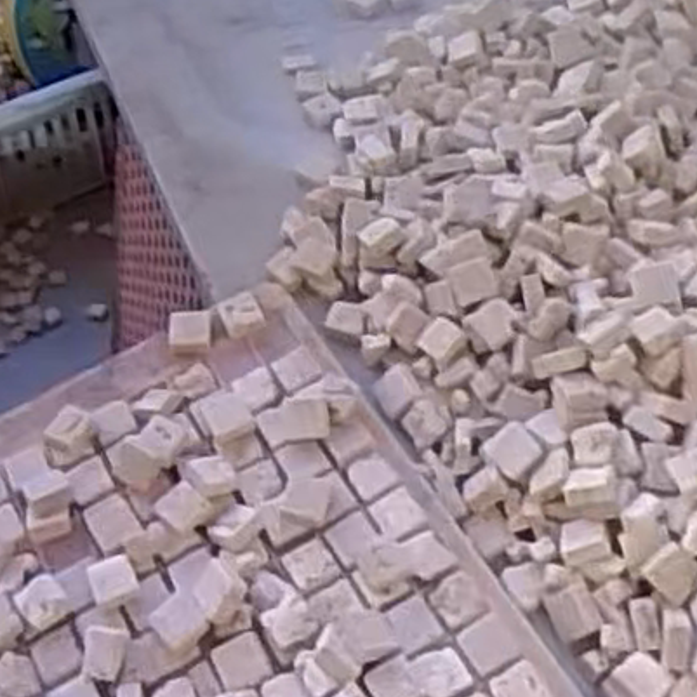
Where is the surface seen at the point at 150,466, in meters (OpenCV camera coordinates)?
(-0.072, 0.042, 0.448)

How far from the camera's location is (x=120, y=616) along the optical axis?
0.42 meters

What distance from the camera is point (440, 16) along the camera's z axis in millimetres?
599

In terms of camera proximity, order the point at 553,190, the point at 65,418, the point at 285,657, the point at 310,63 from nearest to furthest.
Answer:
the point at 285,657
the point at 65,418
the point at 553,190
the point at 310,63

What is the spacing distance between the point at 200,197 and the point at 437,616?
0.22 m

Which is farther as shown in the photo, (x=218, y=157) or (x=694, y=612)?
(x=218, y=157)

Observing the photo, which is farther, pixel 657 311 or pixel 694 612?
pixel 657 311

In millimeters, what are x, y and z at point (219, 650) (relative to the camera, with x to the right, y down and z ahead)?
(-43, 98, 413)

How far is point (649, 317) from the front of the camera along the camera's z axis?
0.46 meters

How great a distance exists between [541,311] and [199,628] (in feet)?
0.56

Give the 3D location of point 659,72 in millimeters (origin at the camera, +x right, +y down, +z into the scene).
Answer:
(139, -124, 556)

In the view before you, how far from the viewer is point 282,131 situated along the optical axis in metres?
0.57

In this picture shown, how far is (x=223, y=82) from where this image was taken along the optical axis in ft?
1.93

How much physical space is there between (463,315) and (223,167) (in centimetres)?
14.0

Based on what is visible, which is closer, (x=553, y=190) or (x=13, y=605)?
(x=13, y=605)

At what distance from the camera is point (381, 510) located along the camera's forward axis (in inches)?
17.36

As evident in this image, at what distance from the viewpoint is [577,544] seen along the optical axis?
435 mm

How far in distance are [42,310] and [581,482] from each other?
2.500ft

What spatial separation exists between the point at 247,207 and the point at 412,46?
12.3 centimetres

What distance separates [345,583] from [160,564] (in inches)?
2.52

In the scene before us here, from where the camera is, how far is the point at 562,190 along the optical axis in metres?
0.51

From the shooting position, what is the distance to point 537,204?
1.650ft

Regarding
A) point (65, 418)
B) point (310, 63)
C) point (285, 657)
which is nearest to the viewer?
point (285, 657)
